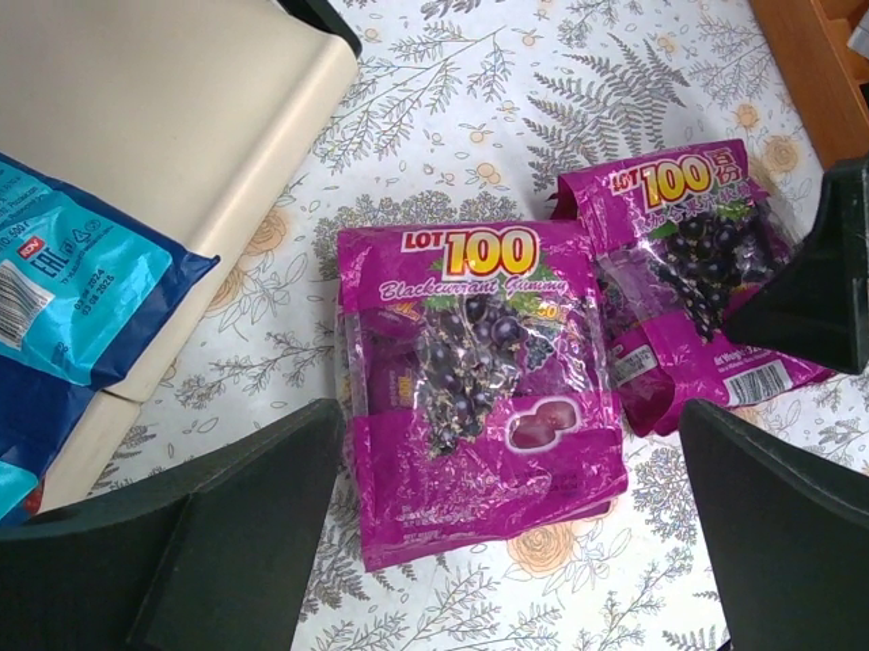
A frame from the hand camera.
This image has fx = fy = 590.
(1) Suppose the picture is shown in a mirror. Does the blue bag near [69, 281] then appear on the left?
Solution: no
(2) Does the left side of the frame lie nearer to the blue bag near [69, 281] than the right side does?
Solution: yes
